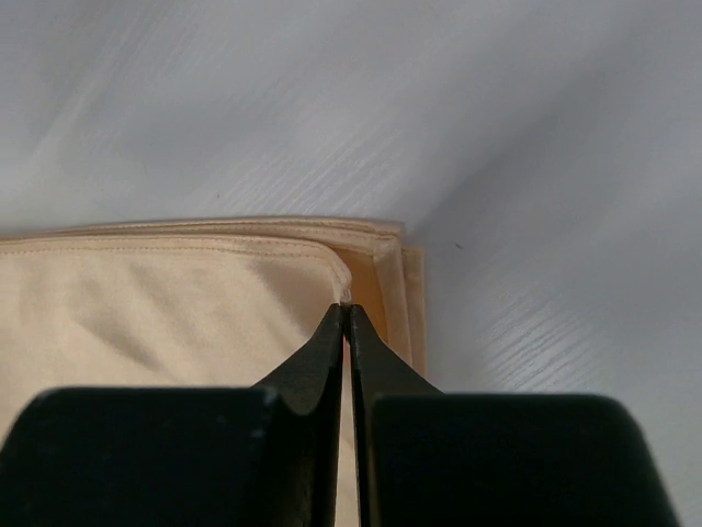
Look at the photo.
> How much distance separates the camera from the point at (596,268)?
Approx. 5.7 in
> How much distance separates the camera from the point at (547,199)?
Approx. 5.7 in
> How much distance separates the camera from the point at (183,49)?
Approx. 6.7 in
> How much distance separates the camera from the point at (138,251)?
Approx. 7.4 in
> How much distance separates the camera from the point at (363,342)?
Approx. 4.2 in
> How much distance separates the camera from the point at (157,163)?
Approx. 7.1 in
